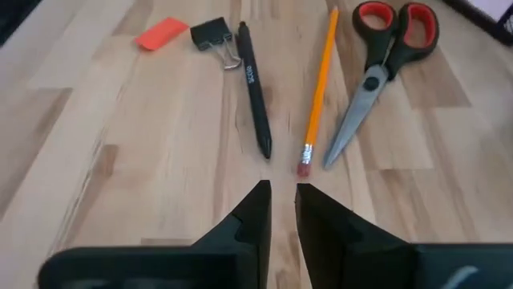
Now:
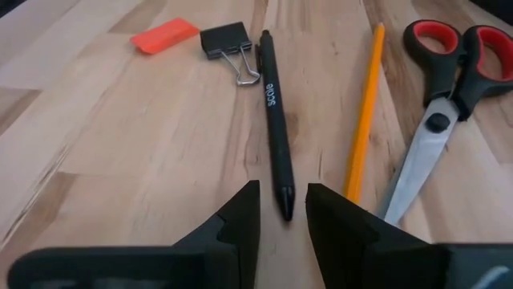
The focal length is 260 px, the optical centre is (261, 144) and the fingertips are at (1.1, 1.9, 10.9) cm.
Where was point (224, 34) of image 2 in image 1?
[210, 29]
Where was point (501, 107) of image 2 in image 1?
[420, 67]
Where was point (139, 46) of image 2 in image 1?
[142, 45]
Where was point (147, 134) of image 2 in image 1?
[162, 113]
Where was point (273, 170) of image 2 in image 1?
[256, 127]
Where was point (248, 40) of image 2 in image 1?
[229, 31]
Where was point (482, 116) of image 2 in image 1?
[405, 75]
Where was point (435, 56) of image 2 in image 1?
[374, 32]
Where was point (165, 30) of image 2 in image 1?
[160, 29]
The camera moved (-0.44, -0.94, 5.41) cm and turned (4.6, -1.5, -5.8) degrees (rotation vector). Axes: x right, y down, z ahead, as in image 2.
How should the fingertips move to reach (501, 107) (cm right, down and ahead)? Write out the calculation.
Match in image 1: (420, 67)
Lens distortion: small
Corrected for the turn = (420, 67) rotated by (-4.6, 1.5, 5.8) degrees = (432, 105)
Disparity in x = 432 − 501 = -69 px
Pixels from centre = 432 − 261 = 171 px
Depth = (focal length × move right − pixels from centre × move ahead) / disparity = (260 × (-0.44) − 171 × 5.41) / (-69) = (-114.4 − 925.11) / (-69) = -1039.51 / (-69) = 15.1 cm
Right of the camera ≈ 14.1 cm
Down from the camera ≈ -2.2 cm
Offset = (right, down, depth) − fingertips = (14.1, -2.2, 15.1) − (1.1, 1.9, 10.9) = (13.0, -4.1, 4.2) cm
Would the fingertips close on that exact spot? no
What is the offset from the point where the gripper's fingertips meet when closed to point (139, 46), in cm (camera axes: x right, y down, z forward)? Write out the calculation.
Match in image 1: (142, 45)
Lens distortion: small
Corrected for the turn = (142, 45) rotated by (-4.6, 1.5, 5.8) degrees = (162, 59)
Disparity in x = 162 − 139 = 23 px
Pixels from centre = 162 − 261 = -99 px
Depth = (focal length × move right − pixels from centre × move ahead) / disparity = (260 × (-0.44) − (-99) × 5.41) / 23 = (-114.4 − (-535.59)) / 23 = 421.19 / 23 = 18.3 cm
Right of the camera ≈ -8.7 cm
Down from the camera ≈ -7.0 cm
Offset = (right, down, depth) − fingertips = (-8.7, -7.0, 18.3) − (1.1, 1.9, 10.9) = (-9.8, -8.9, 7.4) cm
Would the fingertips close on that exact spot? no
